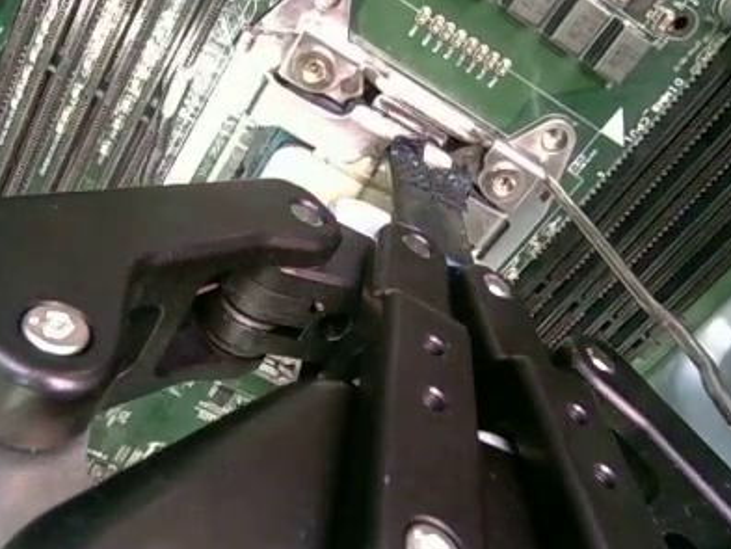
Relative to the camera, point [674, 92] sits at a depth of 15.0cm.
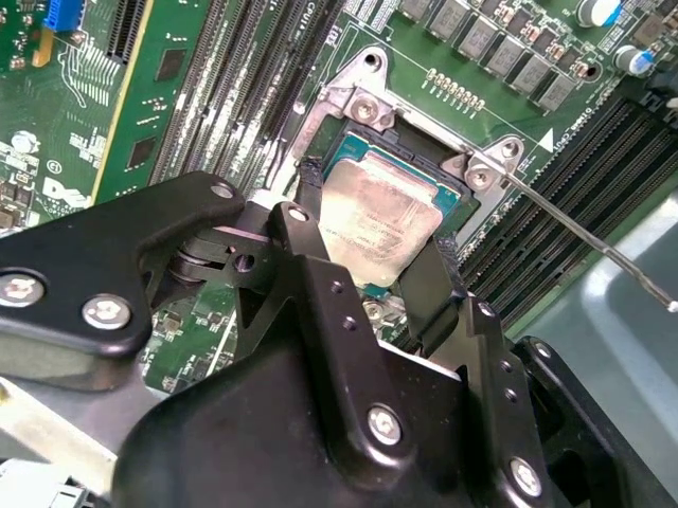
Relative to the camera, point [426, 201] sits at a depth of 14.2cm.
